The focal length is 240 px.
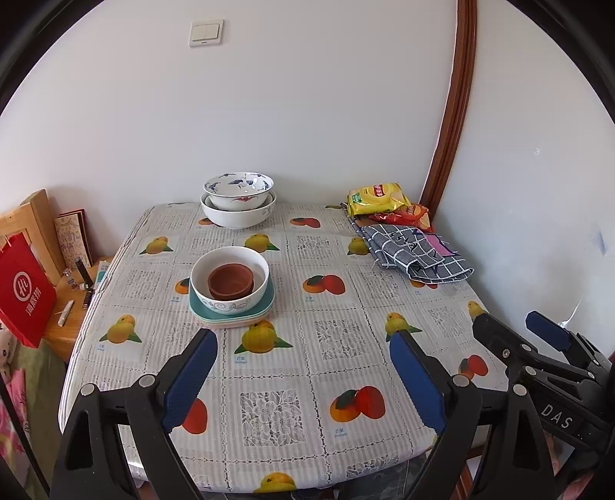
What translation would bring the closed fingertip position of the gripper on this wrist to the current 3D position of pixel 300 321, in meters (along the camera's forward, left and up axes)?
(0.254, 0.006, -0.054)

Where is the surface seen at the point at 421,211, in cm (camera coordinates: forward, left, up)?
(63.8, -35.8, 17.0)

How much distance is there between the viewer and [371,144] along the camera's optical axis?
653mm

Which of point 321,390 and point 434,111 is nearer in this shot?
point 321,390

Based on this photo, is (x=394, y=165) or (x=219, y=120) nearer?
(x=219, y=120)

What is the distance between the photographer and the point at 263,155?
61.9cm

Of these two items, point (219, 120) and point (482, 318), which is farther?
point (219, 120)

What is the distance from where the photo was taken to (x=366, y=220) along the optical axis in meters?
0.668

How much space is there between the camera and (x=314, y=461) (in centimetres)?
21.5

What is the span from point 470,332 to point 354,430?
1.078ft

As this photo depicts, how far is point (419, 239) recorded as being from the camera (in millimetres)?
571

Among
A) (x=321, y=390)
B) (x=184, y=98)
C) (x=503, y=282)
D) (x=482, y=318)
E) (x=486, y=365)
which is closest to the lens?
(x=482, y=318)

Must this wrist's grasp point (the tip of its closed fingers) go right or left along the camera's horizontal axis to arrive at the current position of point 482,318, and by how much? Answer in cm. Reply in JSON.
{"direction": "right", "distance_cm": 11.4}

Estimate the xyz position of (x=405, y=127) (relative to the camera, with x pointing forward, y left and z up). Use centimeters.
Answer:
(62.5, -33.4, 46.0)

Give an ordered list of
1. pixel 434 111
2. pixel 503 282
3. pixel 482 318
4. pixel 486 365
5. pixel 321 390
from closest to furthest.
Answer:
pixel 482 318 < pixel 321 390 < pixel 486 365 < pixel 503 282 < pixel 434 111

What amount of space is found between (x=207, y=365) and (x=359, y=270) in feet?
1.433

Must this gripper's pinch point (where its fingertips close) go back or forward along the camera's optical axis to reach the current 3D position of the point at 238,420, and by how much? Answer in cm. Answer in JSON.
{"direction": "forward", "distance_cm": 11.5}

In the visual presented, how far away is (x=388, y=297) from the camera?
1.496 feet

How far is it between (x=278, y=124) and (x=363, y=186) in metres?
0.345

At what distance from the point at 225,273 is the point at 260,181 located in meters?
0.348

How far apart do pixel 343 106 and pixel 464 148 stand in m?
0.440

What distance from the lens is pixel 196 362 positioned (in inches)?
3.61

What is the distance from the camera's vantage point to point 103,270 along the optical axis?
0.540 metres

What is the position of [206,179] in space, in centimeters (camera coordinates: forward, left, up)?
(62.2, 28.6, 26.2)

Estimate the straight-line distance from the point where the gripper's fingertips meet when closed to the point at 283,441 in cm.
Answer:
20.6

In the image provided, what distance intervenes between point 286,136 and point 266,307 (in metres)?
0.499

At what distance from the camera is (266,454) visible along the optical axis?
0.216 metres
